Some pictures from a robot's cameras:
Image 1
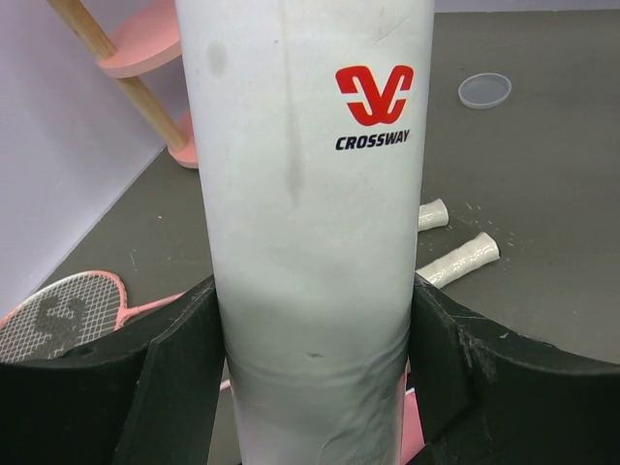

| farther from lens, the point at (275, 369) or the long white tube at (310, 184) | point at (275, 369) |
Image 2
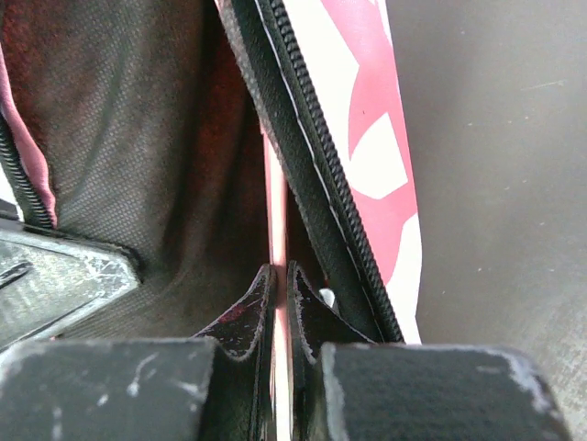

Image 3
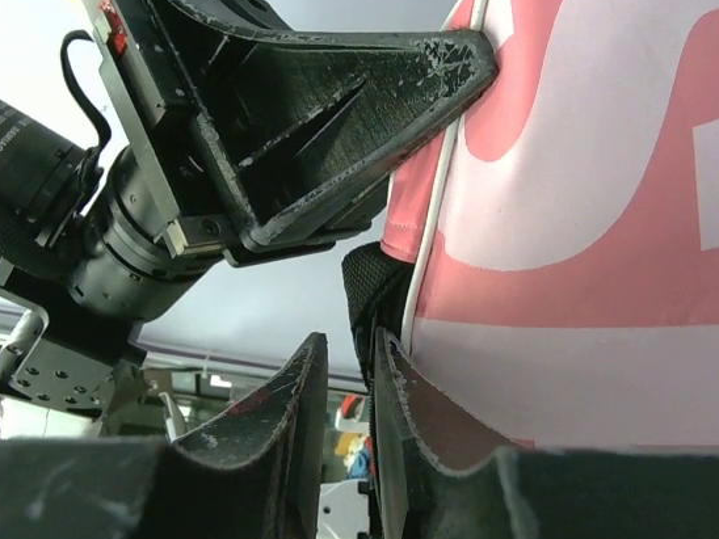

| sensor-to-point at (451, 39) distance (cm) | 12.1 |
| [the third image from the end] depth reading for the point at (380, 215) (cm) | 9.2 |
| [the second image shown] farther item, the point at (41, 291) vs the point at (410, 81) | point at (410, 81) |
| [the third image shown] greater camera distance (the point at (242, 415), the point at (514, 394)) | point at (514, 394) |
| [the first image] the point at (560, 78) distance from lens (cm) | 49.2 |
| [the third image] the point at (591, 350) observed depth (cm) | 12.2 |
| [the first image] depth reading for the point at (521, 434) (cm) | 6.1 |
